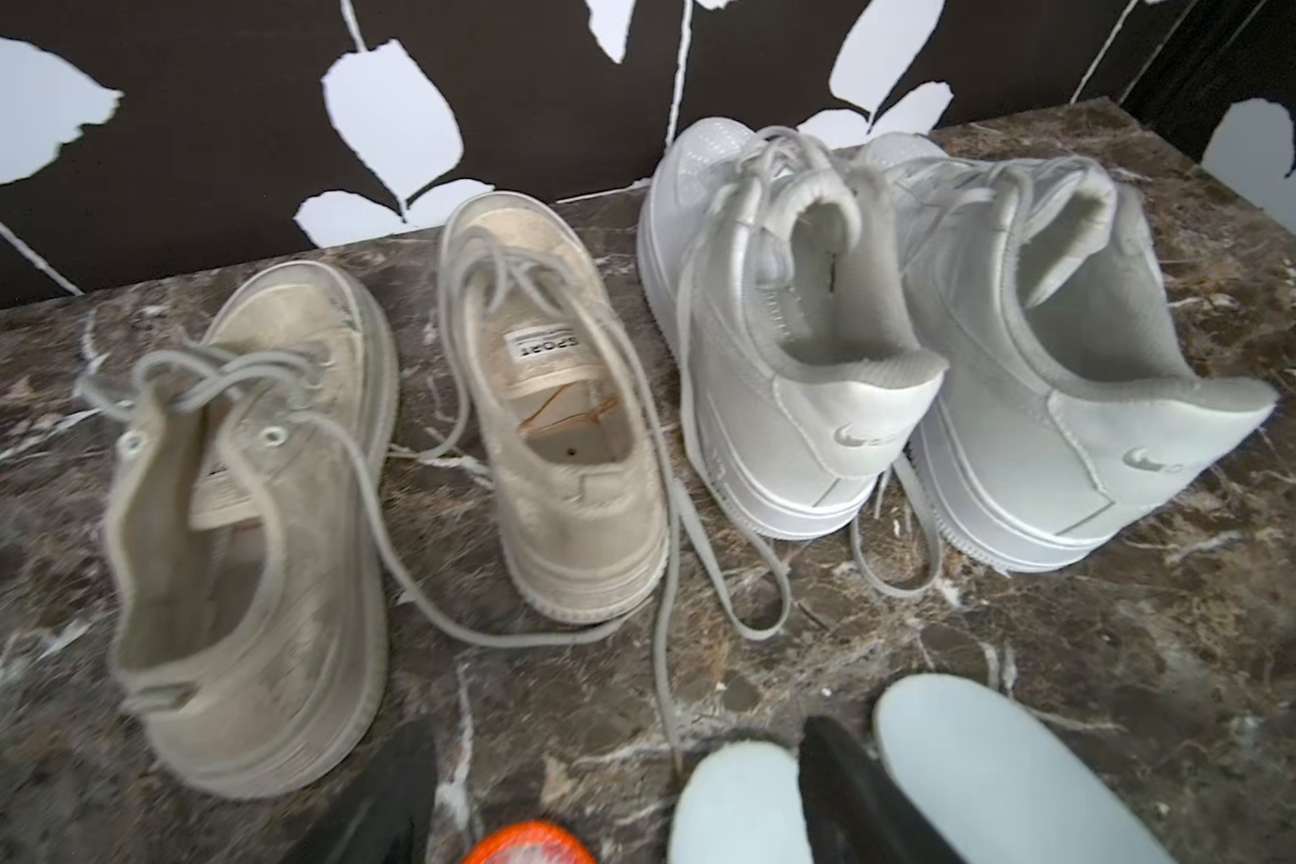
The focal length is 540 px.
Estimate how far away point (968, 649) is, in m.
0.25
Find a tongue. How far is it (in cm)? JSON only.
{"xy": [1077, 189], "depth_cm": 21.5}
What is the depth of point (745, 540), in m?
0.27
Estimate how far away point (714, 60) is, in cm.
37.9
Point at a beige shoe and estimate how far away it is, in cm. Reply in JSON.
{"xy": [251, 633], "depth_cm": 17.1}
